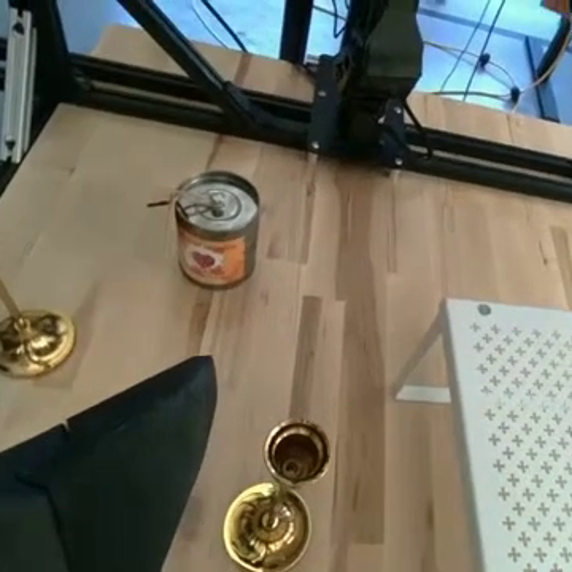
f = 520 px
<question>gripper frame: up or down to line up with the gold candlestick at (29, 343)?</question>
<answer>down</answer>
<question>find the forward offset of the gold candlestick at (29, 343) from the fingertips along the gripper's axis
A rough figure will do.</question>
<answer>0.29 m</answer>
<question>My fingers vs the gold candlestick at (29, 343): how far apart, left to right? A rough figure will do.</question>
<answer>0.29 m left</answer>
